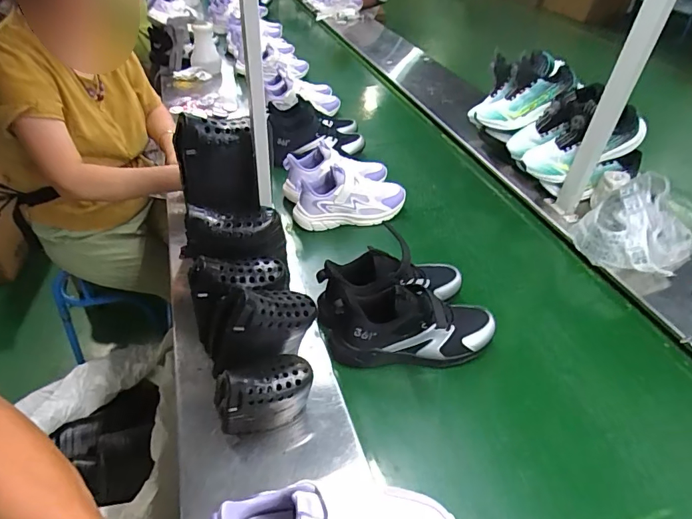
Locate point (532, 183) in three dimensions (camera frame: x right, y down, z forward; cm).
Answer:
(44.3, -18.3, 111.8)

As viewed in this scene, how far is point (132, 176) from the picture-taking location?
90.4 centimetres

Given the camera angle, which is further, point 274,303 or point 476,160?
point 476,160

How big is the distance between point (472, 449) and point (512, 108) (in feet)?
2.529

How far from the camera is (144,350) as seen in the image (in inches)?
49.09

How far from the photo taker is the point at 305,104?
3.961ft

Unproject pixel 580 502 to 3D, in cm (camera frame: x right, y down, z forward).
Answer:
(29.0, 30.4, 58.7)

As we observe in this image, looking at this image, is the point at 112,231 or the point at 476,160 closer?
the point at 112,231

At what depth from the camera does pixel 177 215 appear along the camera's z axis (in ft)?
3.232

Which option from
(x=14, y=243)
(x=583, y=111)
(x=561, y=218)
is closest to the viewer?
(x=583, y=111)

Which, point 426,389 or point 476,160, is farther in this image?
point 476,160

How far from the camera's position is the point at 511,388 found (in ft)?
2.335

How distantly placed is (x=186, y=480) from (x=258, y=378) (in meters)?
0.177

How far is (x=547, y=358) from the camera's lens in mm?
755

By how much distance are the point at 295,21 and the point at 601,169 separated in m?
2.040

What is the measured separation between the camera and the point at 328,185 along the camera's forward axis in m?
0.937

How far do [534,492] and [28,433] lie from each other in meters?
0.577

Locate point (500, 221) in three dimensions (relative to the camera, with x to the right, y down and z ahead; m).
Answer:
(0.369, -0.091, 1.123)

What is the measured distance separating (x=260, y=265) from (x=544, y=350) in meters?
0.487

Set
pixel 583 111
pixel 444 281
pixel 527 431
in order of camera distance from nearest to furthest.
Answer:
pixel 527 431 < pixel 444 281 < pixel 583 111

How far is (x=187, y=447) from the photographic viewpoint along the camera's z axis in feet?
1.953

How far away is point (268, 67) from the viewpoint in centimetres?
168.0

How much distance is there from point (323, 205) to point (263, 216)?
0.270 metres
